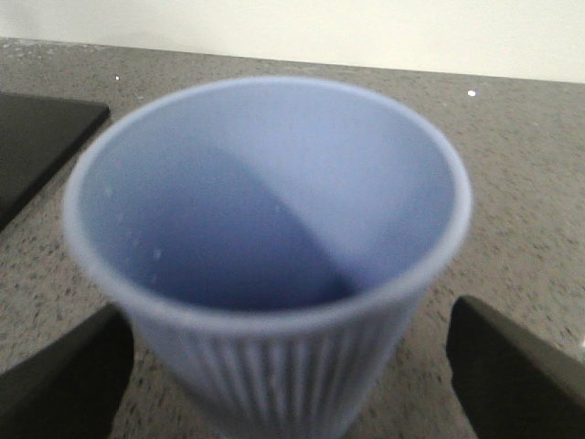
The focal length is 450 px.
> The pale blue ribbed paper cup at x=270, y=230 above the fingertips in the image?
Yes
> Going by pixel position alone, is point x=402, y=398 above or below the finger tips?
Below
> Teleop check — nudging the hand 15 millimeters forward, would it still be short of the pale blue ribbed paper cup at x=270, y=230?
Yes
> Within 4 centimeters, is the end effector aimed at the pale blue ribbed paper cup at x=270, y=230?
Yes
